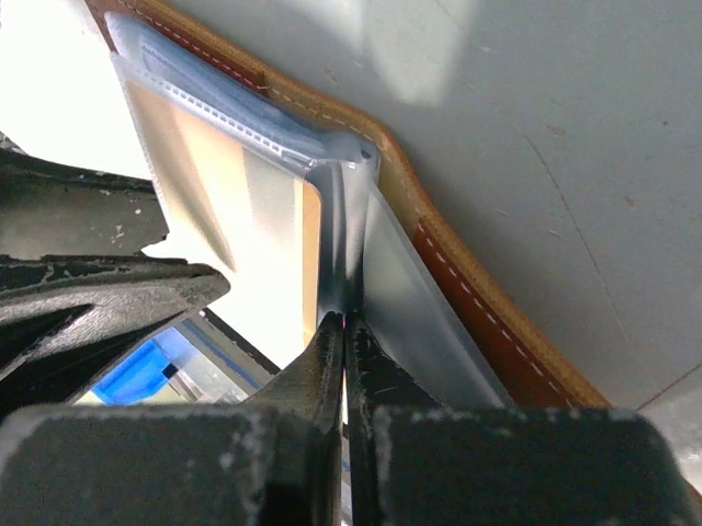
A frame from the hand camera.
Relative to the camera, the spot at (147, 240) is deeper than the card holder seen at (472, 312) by 5.5 cm.
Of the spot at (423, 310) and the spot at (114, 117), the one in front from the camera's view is the spot at (423, 310).
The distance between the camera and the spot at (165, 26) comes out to 10.3 cm.
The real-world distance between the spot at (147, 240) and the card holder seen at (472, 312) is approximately 10.6 cm.
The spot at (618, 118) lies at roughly 5.8 cm from the camera.
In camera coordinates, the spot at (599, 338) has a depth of 8.5 cm.
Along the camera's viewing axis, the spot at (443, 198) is 8.8 cm out.
